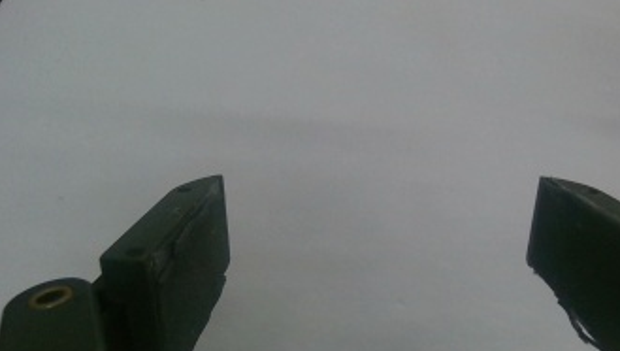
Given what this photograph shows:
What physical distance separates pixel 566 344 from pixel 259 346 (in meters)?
0.10

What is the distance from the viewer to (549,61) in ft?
0.72

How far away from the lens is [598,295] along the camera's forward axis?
0.07 metres

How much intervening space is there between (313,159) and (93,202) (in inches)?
3.06

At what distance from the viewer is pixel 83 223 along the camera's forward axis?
0.14 meters

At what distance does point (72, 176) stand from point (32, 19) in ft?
0.28

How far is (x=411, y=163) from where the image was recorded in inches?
6.54

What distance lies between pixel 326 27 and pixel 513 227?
130mm

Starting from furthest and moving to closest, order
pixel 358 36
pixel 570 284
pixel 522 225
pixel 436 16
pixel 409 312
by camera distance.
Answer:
pixel 436 16, pixel 358 36, pixel 522 225, pixel 409 312, pixel 570 284

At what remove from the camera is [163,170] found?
15.0 centimetres

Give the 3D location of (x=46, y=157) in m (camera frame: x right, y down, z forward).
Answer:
(-0.091, -0.006, 0.147)

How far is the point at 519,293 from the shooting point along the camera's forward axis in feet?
0.46

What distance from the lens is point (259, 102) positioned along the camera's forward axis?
6.84 inches

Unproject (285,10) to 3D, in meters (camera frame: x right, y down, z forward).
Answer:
(-0.012, -0.083, 0.211)

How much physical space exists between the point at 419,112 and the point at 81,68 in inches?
5.59

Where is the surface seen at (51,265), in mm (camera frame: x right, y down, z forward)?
(-77, 27, 127)

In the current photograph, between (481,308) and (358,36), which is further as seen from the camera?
(358,36)

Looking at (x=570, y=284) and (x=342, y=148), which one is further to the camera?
(x=342, y=148)

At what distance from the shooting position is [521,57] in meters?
0.22

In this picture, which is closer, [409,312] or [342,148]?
[409,312]

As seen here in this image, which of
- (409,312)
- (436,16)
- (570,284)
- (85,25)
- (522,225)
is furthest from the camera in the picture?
(436,16)

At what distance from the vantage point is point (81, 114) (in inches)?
6.27

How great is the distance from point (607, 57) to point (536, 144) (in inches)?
4.03
